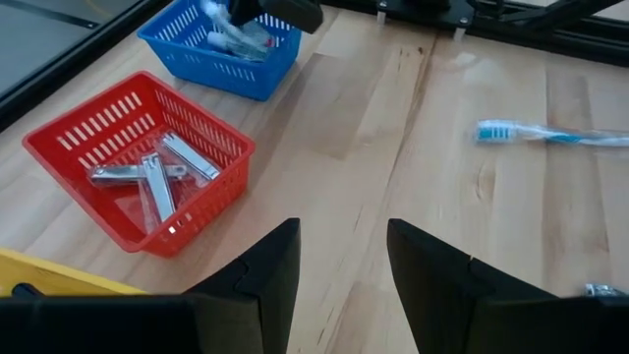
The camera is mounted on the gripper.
Looking at the image, is the red basket at (x=138, y=168) situated on the gripper's left or right?
Going by the photo, left.

What advance is still needed to bring the fingertips level with the red basket at (x=138, y=168)?
About 6.6 inches.

